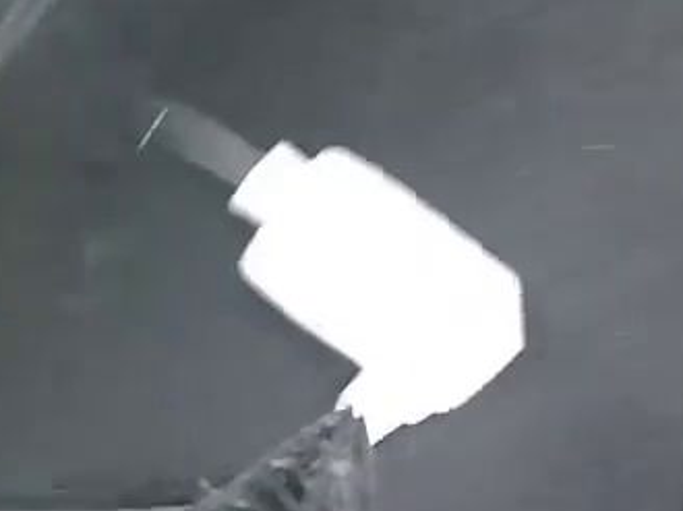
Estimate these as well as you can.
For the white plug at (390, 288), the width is 3.6 cm.
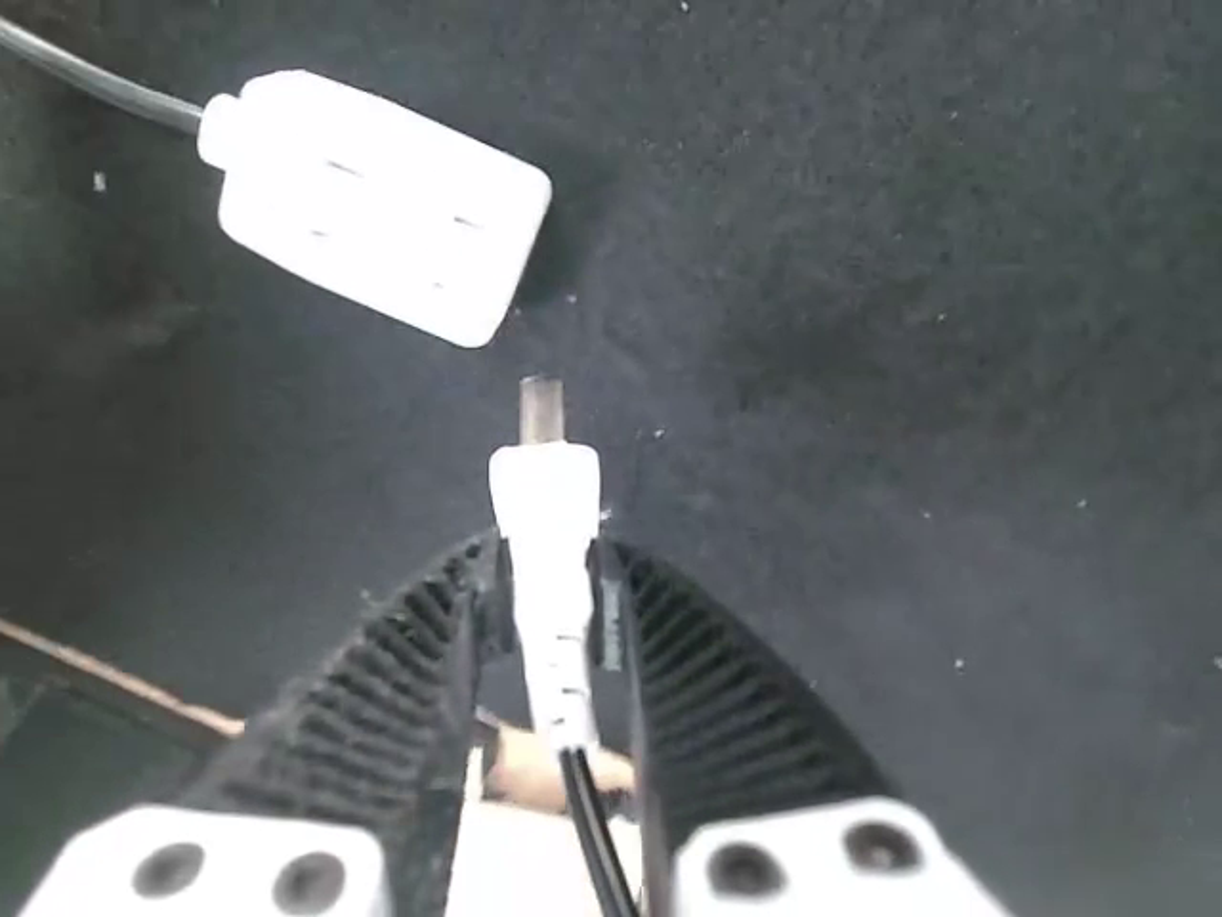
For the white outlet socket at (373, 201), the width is 3.2 cm.
